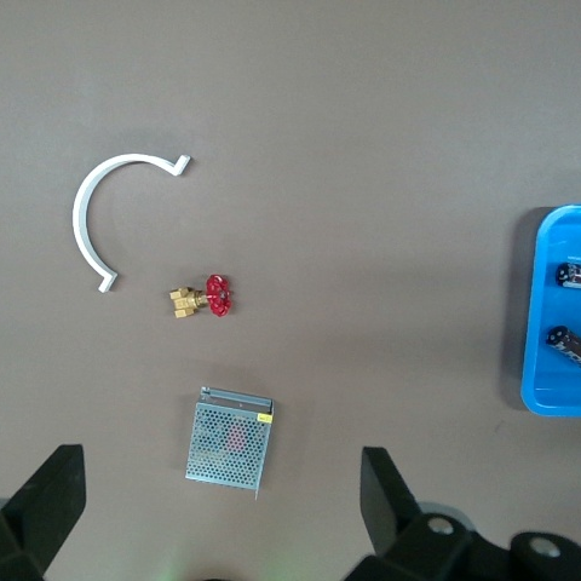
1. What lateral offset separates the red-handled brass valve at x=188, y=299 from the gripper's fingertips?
Left 70 mm
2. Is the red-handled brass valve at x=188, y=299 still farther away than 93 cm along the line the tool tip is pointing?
No
